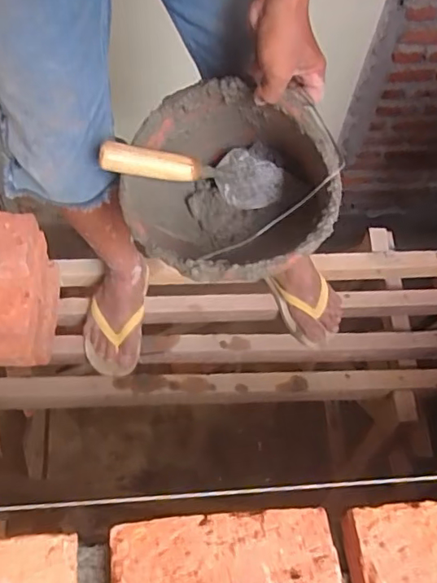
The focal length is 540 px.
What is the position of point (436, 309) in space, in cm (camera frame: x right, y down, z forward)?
(43.2, 3.6, 109.4)

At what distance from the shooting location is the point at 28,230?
0.872m

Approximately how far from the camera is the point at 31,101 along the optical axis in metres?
0.589

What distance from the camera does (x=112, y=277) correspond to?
97.2cm

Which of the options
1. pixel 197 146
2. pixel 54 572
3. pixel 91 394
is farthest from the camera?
pixel 91 394

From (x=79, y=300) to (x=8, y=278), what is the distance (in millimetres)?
192

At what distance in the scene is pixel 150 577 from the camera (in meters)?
0.466

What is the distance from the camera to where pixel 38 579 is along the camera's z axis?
0.450 m

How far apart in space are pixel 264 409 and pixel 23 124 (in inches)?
65.01

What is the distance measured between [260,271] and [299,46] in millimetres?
227

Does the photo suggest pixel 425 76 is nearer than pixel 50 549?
No

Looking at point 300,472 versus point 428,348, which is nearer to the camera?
point 428,348

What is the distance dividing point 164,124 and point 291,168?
0.173 metres

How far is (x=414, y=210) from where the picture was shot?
8.092ft

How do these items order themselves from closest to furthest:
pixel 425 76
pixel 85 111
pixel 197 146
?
pixel 85 111 < pixel 197 146 < pixel 425 76

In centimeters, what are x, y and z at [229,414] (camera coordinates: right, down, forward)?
(4.0, 46.6, 209.4)

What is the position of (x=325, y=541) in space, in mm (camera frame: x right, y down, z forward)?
(94, 218, 488)

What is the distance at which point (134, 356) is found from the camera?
958 millimetres

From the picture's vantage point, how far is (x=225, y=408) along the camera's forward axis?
2.106m

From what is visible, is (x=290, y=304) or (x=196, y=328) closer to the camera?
(x=290, y=304)

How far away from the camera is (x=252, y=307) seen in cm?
105.2

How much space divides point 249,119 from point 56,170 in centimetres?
24.7

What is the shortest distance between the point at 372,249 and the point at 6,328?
72.3 centimetres
